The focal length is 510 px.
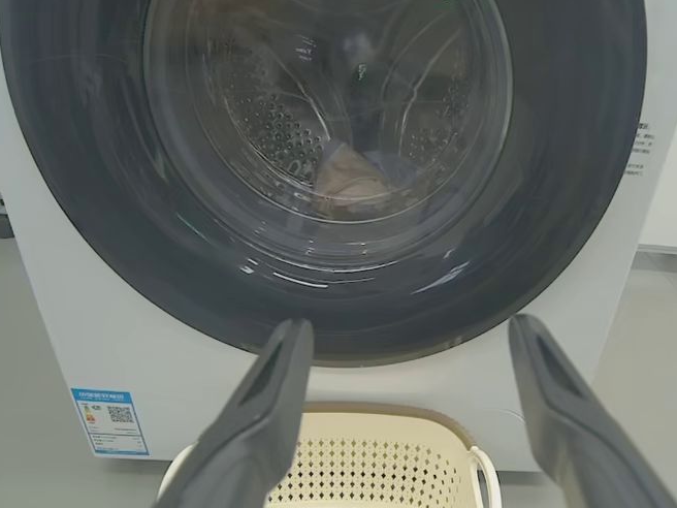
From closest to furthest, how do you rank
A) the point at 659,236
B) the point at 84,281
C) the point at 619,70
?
1. the point at 619,70
2. the point at 84,281
3. the point at 659,236

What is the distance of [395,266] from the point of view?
0.448m

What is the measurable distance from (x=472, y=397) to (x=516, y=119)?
0.988 feet

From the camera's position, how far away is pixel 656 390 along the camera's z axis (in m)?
0.862

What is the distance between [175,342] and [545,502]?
49.2 centimetres

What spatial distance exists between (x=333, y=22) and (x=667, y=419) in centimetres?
83.2

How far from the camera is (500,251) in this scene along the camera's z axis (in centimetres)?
40.7

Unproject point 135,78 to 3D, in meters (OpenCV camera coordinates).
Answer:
(-0.155, -0.135, 0.417)

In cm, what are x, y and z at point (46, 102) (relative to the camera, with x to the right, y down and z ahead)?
(-21.4, -11.2, 40.4)

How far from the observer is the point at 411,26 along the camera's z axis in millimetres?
402

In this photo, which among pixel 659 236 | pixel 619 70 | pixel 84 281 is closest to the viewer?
pixel 619 70

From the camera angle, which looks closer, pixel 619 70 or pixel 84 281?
pixel 619 70

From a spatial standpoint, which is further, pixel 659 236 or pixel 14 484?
pixel 659 236

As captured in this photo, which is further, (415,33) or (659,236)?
(659,236)

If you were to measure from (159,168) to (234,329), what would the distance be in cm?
15.4

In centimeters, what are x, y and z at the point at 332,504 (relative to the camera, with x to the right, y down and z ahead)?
(-0.5, 27.0, 53.6)

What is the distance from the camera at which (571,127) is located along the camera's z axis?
36.3 centimetres

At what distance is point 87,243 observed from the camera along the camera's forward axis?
0.461 m

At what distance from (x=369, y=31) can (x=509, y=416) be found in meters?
0.418

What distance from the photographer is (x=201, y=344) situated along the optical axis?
0.512m

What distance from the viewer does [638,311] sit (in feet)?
3.550

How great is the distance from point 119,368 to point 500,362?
39.4 cm

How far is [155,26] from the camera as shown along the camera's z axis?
15.98 inches
